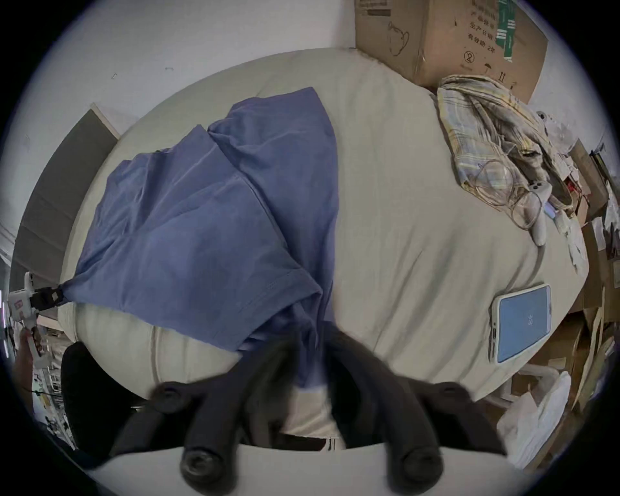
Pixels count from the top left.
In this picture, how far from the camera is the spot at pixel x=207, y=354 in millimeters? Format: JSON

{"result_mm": 136}

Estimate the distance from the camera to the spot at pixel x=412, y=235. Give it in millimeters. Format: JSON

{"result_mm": 155}

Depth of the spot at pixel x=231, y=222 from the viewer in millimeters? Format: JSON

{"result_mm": 169}

